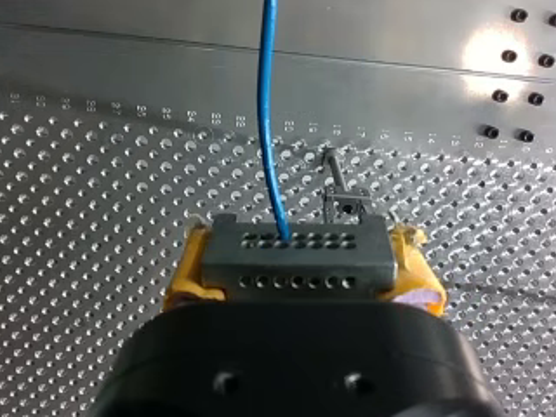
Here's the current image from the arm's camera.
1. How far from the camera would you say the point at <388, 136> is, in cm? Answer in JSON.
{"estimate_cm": 42.9}
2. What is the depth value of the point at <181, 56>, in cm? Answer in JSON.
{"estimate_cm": 40.9}
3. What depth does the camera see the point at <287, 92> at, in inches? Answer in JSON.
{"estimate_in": 16.5}
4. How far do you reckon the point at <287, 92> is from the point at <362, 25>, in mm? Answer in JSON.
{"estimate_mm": 77}
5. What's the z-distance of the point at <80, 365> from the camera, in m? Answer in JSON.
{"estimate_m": 0.512}
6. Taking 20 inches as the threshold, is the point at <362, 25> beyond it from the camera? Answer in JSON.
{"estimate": false}
